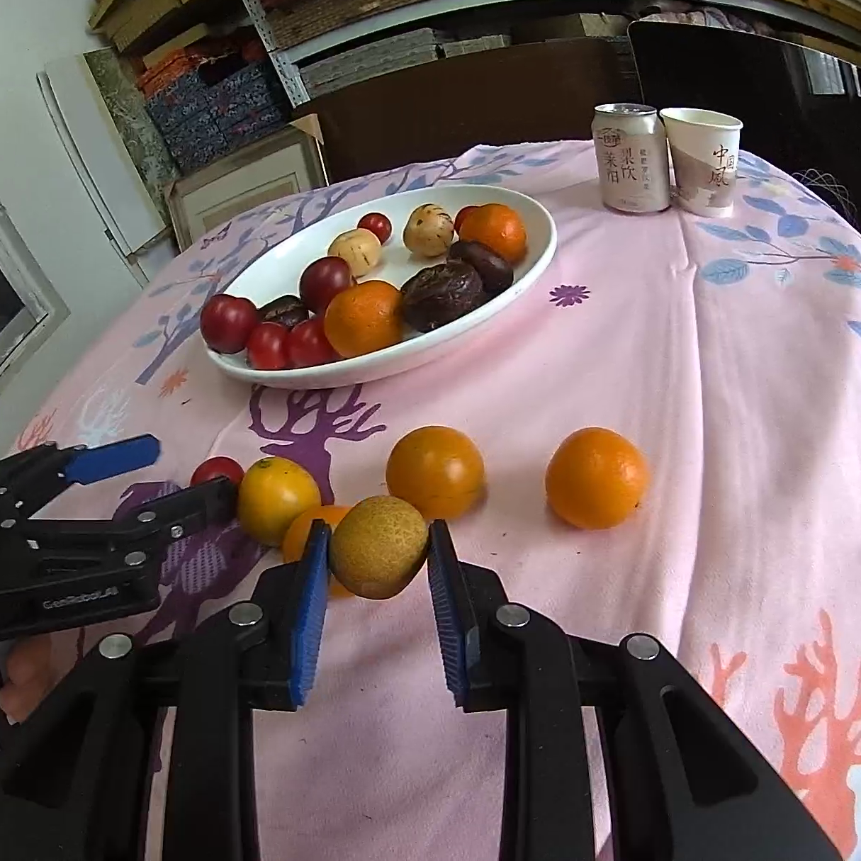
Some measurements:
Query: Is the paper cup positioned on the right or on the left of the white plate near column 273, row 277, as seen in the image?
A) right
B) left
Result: A) right
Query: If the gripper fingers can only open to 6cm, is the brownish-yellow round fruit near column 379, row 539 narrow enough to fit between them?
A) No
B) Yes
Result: B) Yes
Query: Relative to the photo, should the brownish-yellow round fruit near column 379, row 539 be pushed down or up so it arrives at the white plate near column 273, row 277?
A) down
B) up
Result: B) up
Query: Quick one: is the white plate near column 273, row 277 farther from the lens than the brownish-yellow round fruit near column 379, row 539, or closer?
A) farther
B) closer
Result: A) farther
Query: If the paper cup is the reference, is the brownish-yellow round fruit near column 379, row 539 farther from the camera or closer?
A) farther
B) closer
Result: B) closer
